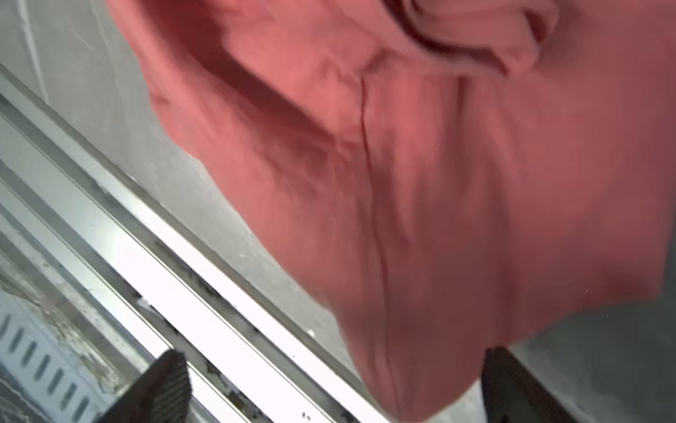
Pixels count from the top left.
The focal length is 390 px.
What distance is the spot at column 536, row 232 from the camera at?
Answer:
About 153 millimeters.
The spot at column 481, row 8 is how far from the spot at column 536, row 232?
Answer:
About 85 millimeters.
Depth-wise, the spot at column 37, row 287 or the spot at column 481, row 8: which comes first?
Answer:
The spot at column 481, row 8.
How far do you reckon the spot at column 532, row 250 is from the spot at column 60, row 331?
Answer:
About 244 millimeters.
